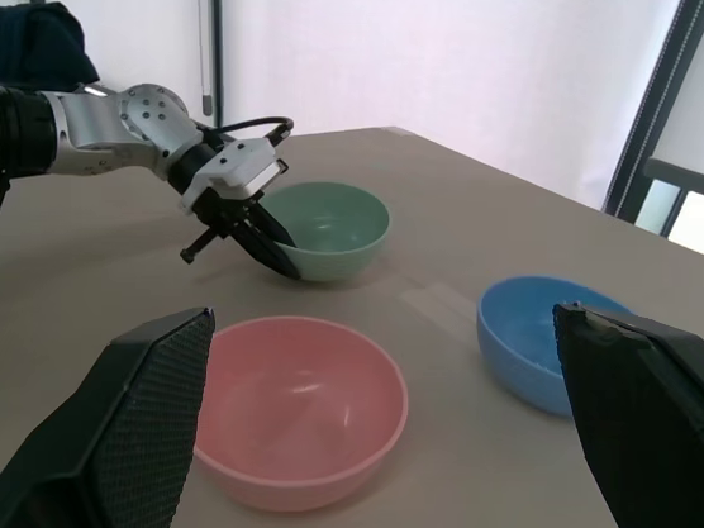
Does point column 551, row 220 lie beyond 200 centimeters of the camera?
No
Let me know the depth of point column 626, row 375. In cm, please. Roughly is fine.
~8 centimeters
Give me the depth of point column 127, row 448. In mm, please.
~63 millimeters
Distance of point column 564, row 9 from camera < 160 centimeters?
Yes
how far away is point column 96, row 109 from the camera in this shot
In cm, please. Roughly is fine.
~38 centimeters
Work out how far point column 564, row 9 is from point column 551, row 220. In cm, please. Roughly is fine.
~48 centimeters
